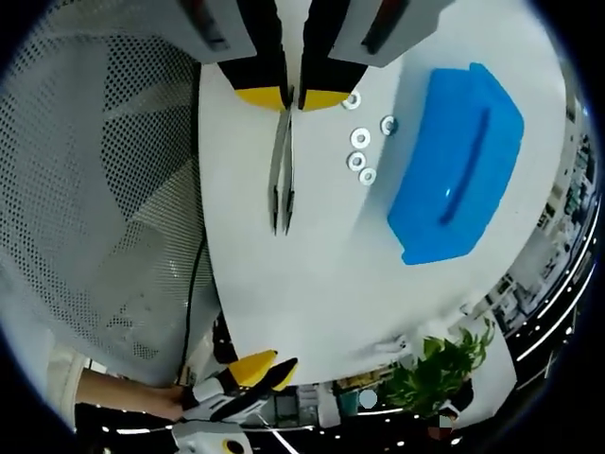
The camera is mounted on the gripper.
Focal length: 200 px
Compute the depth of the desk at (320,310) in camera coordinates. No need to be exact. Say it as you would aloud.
Two hundred seventy-six millimetres.

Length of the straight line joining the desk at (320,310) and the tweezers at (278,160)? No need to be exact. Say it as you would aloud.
Two hundred forty-one millimetres.

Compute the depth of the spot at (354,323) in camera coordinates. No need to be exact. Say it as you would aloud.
Three hundred twenty-nine millimetres.

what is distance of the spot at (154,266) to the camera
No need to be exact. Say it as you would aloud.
One hundred fifty-eight millimetres.

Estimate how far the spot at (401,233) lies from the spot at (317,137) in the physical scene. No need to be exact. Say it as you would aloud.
One hundred eight millimetres.

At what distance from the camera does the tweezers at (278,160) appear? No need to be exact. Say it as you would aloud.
One hundred forty-one millimetres.

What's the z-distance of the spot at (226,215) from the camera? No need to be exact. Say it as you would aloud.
One hundred sixty-three millimetres.

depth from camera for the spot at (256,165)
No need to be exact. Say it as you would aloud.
One hundred forty-one millimetres.

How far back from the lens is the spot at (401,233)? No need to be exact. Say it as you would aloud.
One hundred fifty-four millimetres.

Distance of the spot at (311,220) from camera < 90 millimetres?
No.

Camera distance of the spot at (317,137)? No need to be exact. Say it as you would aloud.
One hundred thirty-four millimetres.

